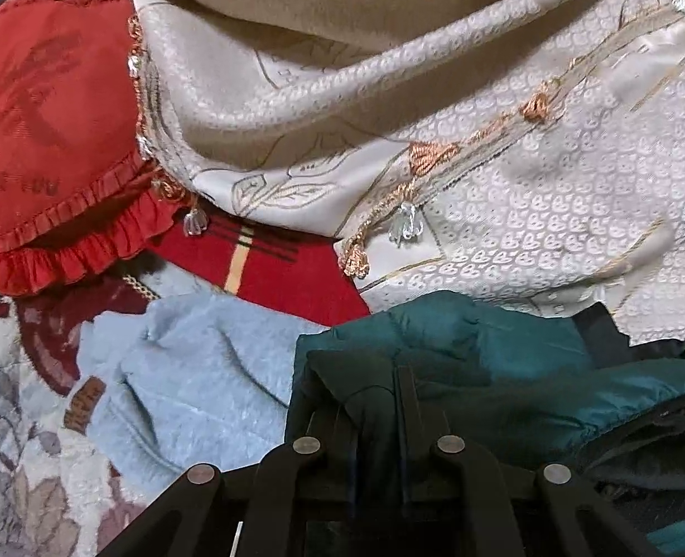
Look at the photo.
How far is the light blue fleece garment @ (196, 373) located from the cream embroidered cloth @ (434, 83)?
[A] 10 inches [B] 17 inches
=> [A] 10 inches
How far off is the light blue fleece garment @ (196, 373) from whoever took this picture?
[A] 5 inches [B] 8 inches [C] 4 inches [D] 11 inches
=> [B] 8 inches
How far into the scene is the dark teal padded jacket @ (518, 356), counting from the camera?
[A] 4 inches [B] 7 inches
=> [B] 7 inches
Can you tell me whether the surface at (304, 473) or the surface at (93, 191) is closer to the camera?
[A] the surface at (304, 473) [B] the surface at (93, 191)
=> [A] the surface at (304, 473)
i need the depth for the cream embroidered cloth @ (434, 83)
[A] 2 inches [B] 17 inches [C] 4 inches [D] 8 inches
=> [D] 8 inches
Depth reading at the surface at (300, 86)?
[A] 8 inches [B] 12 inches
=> [A] 8 inches
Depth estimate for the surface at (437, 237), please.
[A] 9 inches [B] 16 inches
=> [A] 9 inches
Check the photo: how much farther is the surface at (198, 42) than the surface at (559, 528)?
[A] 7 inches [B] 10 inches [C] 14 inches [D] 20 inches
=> [A] 7 inches
